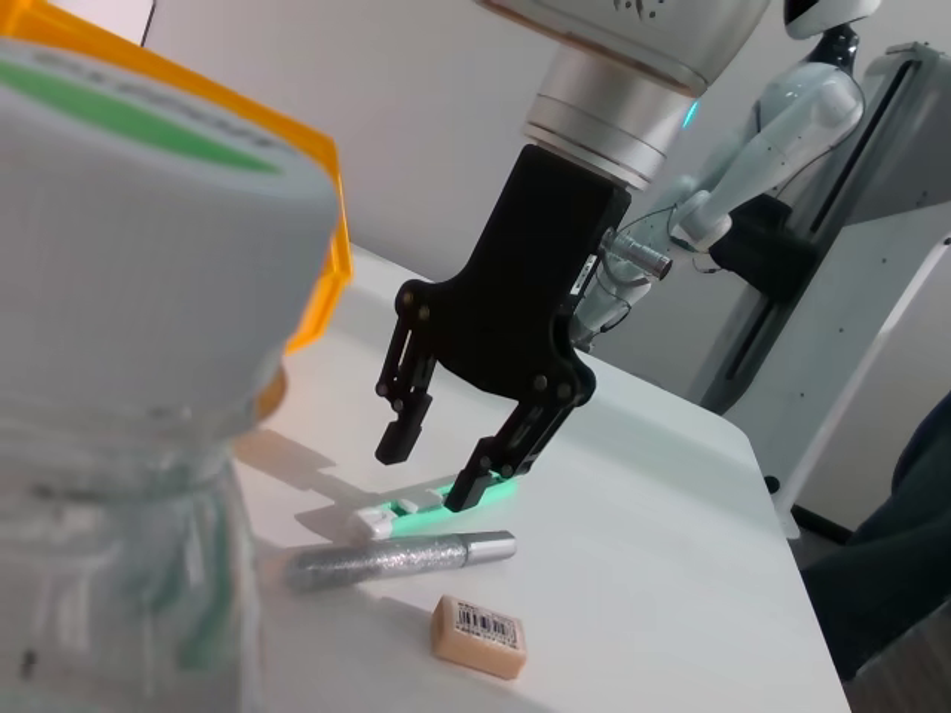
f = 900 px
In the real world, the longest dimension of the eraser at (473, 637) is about 35 mm.
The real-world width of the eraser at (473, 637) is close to 21 mm.
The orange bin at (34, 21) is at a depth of 456 mm.
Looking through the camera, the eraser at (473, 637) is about 316 mm away.
